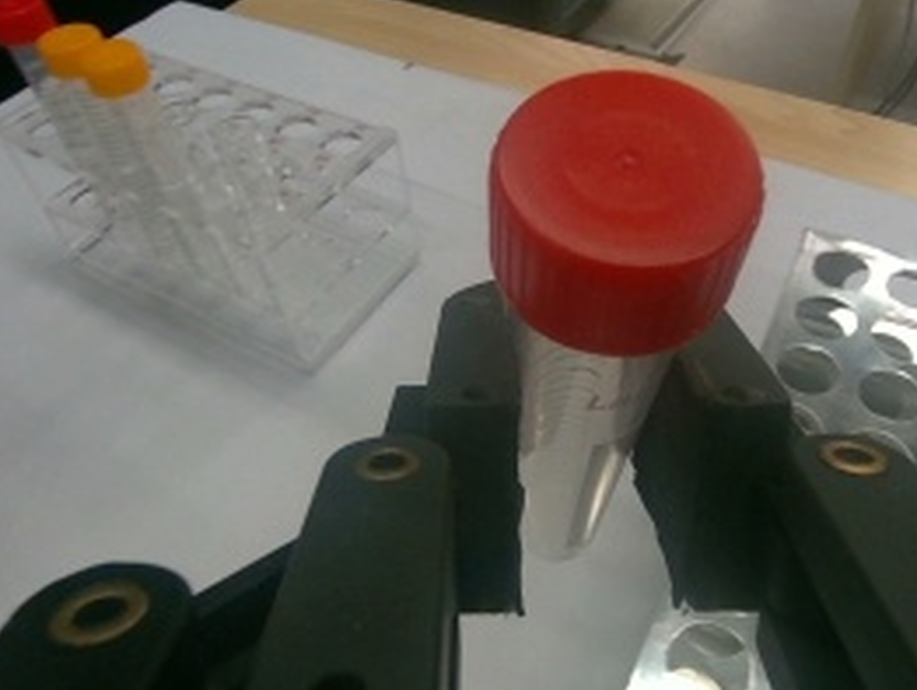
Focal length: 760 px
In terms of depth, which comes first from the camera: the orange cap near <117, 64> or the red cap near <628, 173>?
The red cap.

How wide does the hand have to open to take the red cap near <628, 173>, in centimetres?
Roughly 1.7 centimetres.

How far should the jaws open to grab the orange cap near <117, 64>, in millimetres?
Roughly 19 millimetres.

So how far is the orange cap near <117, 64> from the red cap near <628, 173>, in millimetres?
Roughly 261 millimetres.

